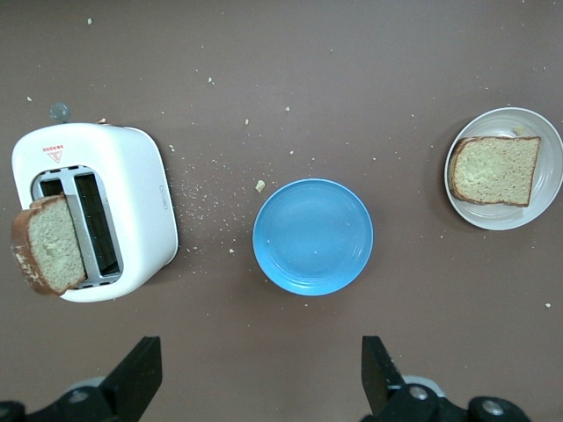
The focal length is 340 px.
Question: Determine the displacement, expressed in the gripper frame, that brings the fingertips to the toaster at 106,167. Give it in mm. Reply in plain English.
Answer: To touch the toaster, the robot must shift its gripper 200 mm left, 97 mm up and 245 mm forward.

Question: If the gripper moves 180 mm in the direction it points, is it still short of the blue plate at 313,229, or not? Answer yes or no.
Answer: yes

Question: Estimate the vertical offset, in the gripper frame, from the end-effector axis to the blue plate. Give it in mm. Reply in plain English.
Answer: Relative to where the jaws point in the wrist view, the blue plate is 2 mm up.

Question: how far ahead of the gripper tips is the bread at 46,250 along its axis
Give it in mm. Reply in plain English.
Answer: The fingertips would come level with the bread at 46,250 after a forward move of 202 mm.

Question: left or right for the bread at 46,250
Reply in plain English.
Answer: To reach the bread at 46,250, the hand has to go left.

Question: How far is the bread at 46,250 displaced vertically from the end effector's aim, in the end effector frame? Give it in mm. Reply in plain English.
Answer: In the tool frame, the up-or-down offset from the tool line to the bread at 46,250 is 6 mm up.

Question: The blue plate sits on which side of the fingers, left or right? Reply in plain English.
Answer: To reach the blue plate, the hand has to go right.

